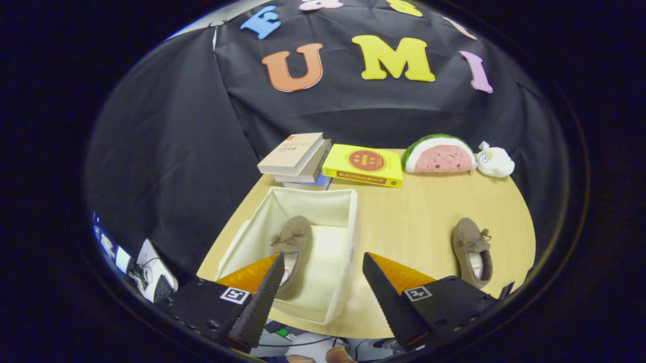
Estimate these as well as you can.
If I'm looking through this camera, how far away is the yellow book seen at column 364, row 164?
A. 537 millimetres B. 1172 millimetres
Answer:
A.
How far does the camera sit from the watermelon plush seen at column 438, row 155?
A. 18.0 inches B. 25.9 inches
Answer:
A.
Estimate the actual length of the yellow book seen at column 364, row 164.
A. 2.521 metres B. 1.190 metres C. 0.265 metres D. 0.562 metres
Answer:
C.
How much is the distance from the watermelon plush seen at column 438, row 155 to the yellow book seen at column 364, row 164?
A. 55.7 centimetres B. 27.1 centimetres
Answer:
B.
